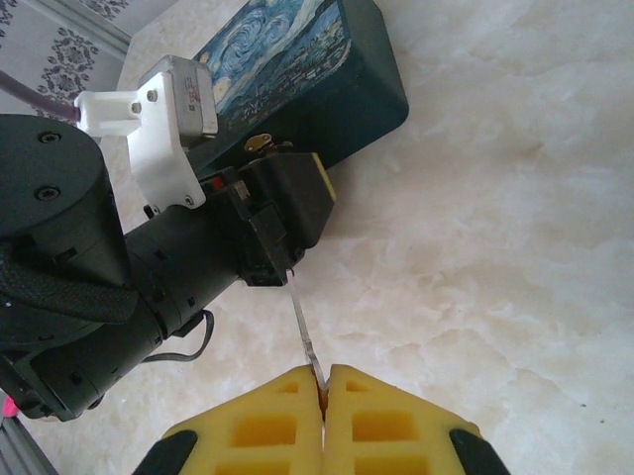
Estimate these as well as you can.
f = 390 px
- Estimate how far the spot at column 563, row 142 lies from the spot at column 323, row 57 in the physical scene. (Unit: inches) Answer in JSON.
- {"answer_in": 5.4}
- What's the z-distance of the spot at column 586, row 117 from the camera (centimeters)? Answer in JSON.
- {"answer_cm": 19.6}
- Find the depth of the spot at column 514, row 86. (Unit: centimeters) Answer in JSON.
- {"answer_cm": 22.5}
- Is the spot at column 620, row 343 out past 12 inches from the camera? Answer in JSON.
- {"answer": false}
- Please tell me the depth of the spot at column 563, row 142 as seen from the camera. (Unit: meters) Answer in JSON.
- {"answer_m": 0.200}
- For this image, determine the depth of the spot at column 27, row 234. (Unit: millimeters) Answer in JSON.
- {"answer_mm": 101}
